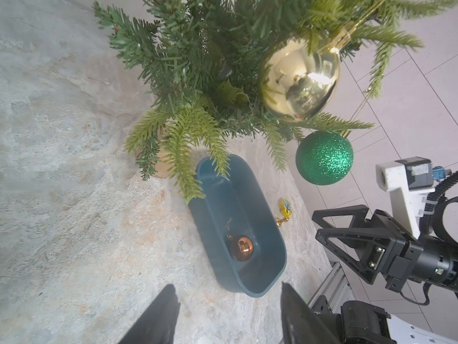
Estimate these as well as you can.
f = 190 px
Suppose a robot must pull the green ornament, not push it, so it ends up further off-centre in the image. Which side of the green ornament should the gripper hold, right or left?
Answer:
Right
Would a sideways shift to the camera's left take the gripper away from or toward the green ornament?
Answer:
Away from
